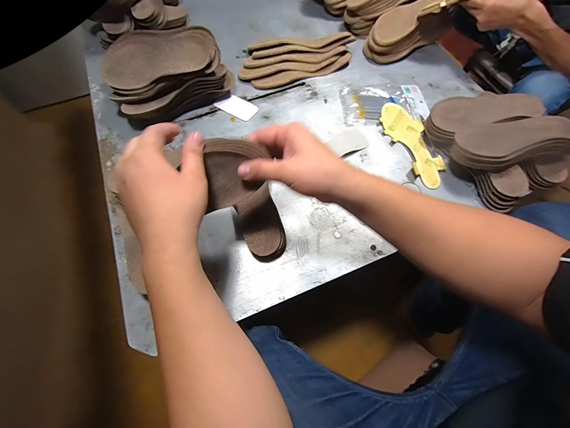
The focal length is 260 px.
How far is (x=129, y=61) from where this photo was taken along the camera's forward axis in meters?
0.528

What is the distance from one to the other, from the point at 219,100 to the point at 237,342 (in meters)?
0.538

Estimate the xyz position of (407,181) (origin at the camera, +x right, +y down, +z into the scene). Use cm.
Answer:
(25.3, -6.7, 52.6)

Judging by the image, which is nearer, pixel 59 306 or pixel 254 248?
pixel 254 248

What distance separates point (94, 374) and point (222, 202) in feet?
2.965

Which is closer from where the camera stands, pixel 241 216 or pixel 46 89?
pixel 241 216

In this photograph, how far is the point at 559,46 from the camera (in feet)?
1.751

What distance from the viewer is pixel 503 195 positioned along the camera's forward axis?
1.570 feet

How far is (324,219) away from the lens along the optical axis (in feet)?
1.613

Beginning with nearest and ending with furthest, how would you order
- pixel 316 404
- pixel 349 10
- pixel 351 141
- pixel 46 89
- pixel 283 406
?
1. pixel 283 406
2. pixel 316 404
3. pixel 351 141
4. pixel 349 10
5. pixel 46 89

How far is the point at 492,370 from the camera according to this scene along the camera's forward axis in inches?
15.54

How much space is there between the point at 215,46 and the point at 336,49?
29.4 centimetres

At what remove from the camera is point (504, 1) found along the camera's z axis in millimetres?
511

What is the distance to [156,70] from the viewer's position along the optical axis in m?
0.515

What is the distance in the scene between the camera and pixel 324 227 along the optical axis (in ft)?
1.588

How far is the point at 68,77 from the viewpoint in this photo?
116.6 centimetres

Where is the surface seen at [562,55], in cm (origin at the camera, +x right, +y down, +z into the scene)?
(58.8, -33.7, 54.1)

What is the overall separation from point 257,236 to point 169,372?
0.242 meters

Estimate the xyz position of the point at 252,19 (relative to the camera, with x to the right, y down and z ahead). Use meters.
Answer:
(-0.095, -0.567, 0.744)

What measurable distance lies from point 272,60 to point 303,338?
0.822 metres

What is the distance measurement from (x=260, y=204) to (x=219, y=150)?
0.156m

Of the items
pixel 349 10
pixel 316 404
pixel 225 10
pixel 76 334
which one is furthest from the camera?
pixel 76 334

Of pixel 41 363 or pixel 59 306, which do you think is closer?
pixel 41 363
